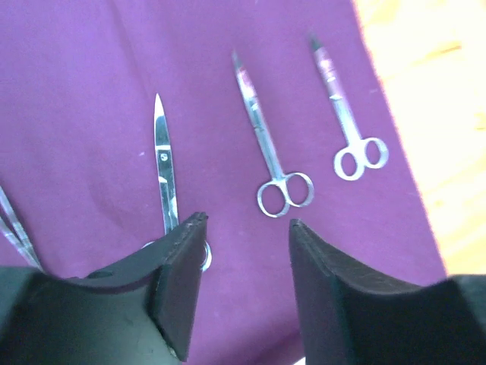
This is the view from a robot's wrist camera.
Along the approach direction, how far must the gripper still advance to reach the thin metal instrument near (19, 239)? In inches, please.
0.5 inches

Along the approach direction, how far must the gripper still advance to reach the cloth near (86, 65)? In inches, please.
4.7 inches

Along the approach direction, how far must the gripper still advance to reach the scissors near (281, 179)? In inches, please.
3.2 inches

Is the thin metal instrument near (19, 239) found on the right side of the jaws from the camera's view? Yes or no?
no

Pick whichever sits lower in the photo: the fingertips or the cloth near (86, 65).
the fingertips

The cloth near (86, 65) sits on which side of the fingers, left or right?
left

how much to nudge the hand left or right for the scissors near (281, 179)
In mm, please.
right 27 millimeters

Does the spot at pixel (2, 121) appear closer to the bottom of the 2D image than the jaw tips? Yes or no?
no

